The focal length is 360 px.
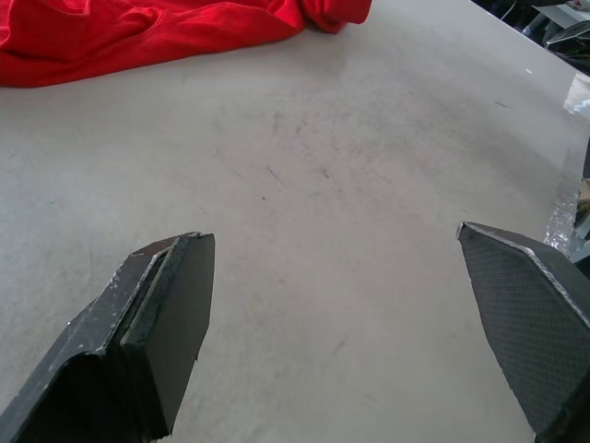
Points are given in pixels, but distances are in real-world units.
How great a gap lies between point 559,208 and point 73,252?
34.7 cm

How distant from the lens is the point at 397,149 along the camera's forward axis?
280mm

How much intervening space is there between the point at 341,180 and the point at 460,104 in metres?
0.204

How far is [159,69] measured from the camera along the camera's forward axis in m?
0.243

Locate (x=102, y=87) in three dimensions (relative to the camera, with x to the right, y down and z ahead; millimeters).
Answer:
(-115, -79, 214)

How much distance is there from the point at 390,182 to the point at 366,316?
10.8 centimetres

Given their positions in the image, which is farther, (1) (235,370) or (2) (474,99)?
(2) (474,99)

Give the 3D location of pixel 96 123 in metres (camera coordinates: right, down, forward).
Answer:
(-0.109, -0.053, 0.197)

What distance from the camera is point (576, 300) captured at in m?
0.060

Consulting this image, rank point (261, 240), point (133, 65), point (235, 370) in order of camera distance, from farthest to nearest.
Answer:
1. point (133, 65)
2. point (261, 240)
3. point (235, 370)

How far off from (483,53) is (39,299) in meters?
0.551

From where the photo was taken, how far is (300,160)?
0.238m

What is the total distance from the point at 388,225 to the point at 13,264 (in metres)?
0.188

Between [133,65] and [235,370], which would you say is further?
[133,65]

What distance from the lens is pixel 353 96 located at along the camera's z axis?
30.8 cm

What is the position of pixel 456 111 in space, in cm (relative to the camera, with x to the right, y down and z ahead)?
(15.5, -10.6, 35.2)

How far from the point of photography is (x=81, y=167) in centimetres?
17.7

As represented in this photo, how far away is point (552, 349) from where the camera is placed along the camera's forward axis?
63 mm

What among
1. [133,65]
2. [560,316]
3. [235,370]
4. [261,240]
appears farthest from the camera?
[133,65]

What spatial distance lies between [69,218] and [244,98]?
0.146 m

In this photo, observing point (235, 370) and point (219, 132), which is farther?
point (219, 132)

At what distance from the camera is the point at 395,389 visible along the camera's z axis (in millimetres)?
159

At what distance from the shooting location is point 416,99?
340 millimetres
